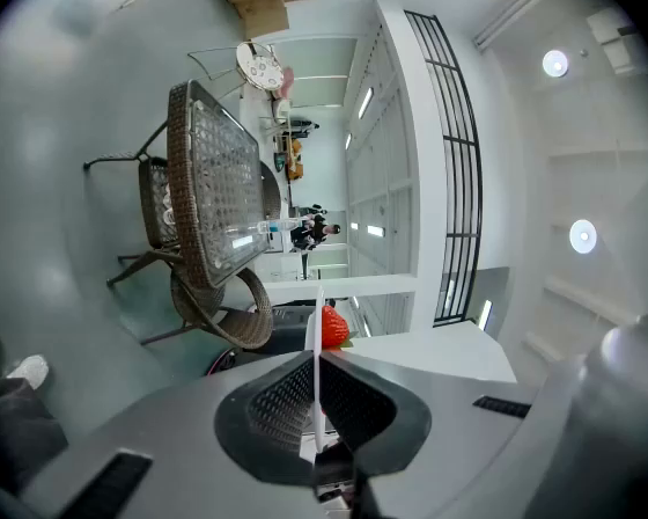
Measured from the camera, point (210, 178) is 43 cm away.
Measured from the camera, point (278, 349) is 163 cm away.
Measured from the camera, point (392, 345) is 229 cm away.
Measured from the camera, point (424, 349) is 215 cm away.
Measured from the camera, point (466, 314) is 268 cm away.
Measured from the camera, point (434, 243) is 217 cm away.
